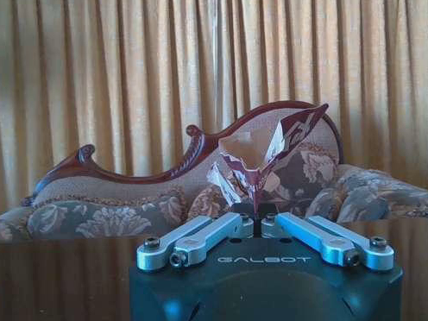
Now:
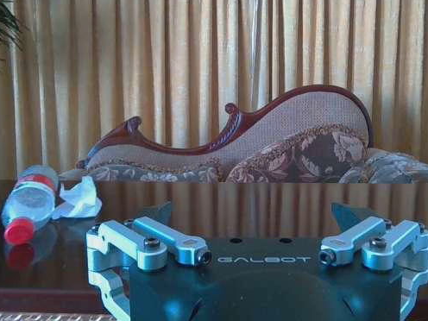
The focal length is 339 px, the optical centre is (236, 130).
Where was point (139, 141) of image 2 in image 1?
[93, 172]
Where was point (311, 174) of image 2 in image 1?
[281, 198]
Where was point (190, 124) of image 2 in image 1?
[151, 148]
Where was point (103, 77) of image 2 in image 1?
[54, 102]
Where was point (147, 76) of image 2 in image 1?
[103, 99]
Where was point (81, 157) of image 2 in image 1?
[31, 191]
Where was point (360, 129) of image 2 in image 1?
[329, 146]
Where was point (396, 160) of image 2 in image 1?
[369, 178]
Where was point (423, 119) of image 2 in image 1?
[391, 130]
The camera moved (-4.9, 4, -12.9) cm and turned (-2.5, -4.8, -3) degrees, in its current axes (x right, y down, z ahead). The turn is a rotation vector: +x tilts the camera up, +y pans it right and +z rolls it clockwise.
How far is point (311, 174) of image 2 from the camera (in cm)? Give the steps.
Match in image 1: (281, 198)
Lens distortion: small
With the camera's turn undone = (281, 198) rotated by (2.5, 4.8, 3) degrees = (307, 187)
Disparity in y = 187 - 174 = 13 px
Pixels from centre = 187 - 130 = 57 px
Depth = (focal length * move down - pixels from centre * move ahead) / disparity = (339 * 4 - 57 * (-12.9)) / 13 = (1356 - (-735.3)) / 13 = 2091.3 / 13 = 160.9 cm
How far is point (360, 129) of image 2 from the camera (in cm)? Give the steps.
Match in image 1: (329, 146)
Lens distortion: small
With the camera's turn undone = (329, 146) rotated by (2.5, 4.8, 3) degrees = (360, 137)
Disparity in y = 137 - 129 = 8 px, too small to triangulate
Estimated depth: about 186.0 cm
